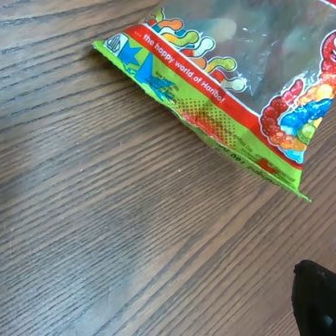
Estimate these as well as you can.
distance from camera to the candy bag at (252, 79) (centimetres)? about 15.6 cm
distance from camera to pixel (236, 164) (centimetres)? about 22.7 cm
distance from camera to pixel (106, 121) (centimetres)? about 17.0 cm
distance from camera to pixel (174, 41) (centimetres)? about 15.4 cm
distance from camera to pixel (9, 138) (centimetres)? about 14.3 cm
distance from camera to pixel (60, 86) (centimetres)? about 15.4 cm
